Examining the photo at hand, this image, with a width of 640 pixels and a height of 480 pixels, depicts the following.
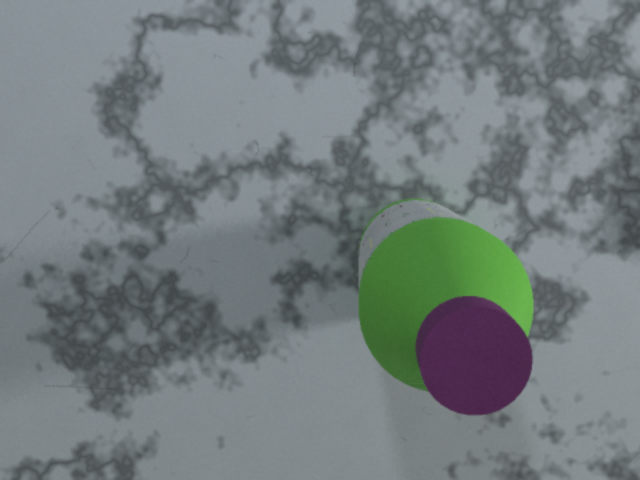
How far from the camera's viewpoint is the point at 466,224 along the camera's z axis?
0.213 metres

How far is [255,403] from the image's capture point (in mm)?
366

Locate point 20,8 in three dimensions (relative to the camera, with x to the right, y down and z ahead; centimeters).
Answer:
(-16.2, -12.6, 34.5)

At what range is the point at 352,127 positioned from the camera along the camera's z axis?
34.1 centimetres

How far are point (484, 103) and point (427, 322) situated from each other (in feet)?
0.665

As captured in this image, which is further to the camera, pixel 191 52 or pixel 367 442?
pixel 367 442

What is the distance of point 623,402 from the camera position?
0.351 meters

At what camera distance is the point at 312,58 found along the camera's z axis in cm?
33.8

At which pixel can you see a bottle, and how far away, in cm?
(460, 331), 16.0 cm

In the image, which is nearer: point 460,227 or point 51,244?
point 460,227

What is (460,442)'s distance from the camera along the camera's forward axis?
361 millimetres

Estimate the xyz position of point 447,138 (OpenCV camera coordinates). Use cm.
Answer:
(7.1, -5.7, 33.8)

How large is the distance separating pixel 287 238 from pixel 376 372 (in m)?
0.095

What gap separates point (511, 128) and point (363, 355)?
0.506 ft

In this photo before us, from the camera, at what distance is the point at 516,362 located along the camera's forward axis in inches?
6.30

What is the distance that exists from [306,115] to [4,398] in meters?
0.243

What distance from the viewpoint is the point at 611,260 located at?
0.341 meters

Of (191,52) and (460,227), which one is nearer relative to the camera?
(460,227)
